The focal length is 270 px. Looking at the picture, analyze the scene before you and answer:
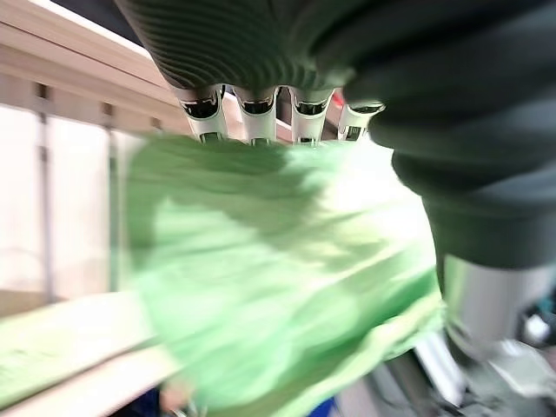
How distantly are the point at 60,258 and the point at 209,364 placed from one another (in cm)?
40.2

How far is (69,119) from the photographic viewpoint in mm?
361

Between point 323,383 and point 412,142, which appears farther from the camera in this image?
point 323,383

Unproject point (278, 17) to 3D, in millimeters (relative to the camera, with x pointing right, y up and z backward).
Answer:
(-1, 33, -44)

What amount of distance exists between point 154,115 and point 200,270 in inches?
17.64

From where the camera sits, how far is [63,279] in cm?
37.8

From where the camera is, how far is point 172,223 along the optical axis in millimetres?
88

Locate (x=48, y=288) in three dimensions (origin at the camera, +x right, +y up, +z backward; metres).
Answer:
(-0.314, -0.086, -0.363)

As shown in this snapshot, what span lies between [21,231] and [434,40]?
0.454 metres

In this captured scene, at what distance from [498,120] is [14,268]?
469mm

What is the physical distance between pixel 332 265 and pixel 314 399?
4.5cm

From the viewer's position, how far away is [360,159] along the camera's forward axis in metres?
0.120

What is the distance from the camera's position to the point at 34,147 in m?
0.334

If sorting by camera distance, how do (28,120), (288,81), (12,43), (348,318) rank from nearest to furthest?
(288,81)
(348,318)
(12,43)
(28,120)

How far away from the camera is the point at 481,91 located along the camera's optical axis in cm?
3.9

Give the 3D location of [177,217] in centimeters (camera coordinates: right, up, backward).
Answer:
(-3.4, 0.2, -8.8)

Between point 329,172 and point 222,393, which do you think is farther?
point 329,172

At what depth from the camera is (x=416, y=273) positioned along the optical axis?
0.113 meters

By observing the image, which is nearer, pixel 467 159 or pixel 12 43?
pixel 467 159

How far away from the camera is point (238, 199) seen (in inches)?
3.75

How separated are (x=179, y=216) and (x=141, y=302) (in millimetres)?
29

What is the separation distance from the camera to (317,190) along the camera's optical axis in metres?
0.107

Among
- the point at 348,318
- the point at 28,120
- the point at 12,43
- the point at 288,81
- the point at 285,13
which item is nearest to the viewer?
the point at 285,13
